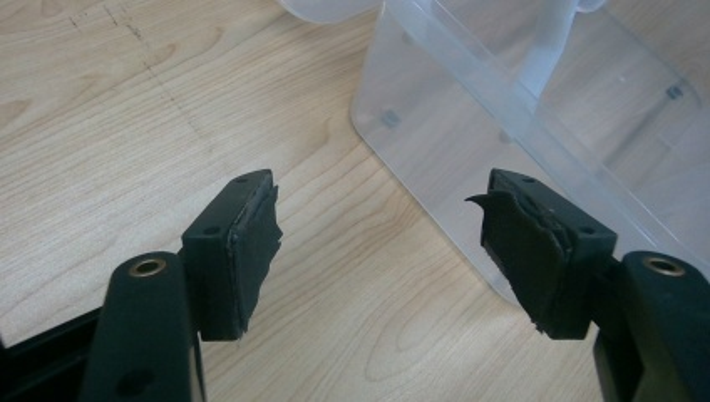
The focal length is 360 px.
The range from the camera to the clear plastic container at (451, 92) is 157 mm.
